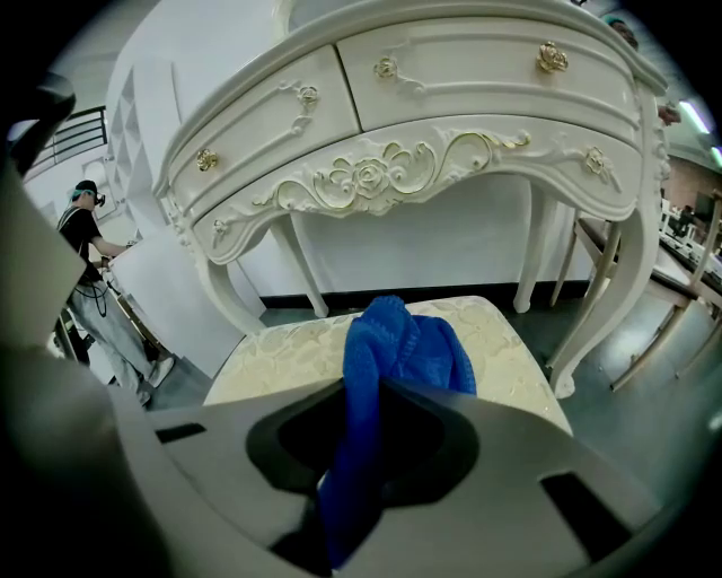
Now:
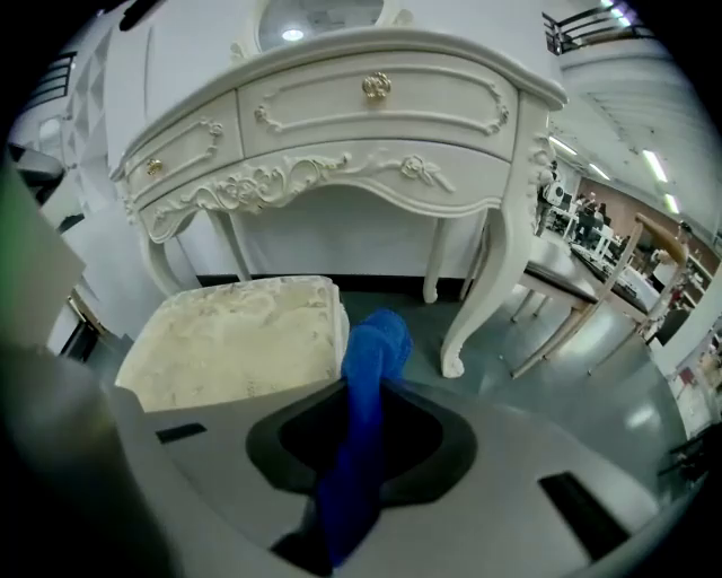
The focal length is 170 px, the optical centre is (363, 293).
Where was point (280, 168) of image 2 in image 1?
[429, 143]
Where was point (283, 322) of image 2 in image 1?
[507, 386]
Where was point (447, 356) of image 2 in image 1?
[562, 375]
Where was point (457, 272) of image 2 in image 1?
[548, 274]
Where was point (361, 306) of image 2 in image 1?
hidden
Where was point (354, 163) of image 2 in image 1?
[534, 145]
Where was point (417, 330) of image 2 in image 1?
hidden
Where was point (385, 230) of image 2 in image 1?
[473, 234]
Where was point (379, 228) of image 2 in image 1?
[467, 232]
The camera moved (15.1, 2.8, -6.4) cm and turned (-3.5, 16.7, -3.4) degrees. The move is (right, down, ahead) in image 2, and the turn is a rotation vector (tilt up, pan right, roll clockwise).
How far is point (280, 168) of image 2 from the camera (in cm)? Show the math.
Same point in image 1: (429, 143)
Lens distortion: too large to triangulate
Depth by eye ≈ 19.7 cm
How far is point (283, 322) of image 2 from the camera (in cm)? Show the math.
Same point in image 1: (507, 386)
Lens distortion: too large to triangulate
Depth by eye ≈ 17.6 cm
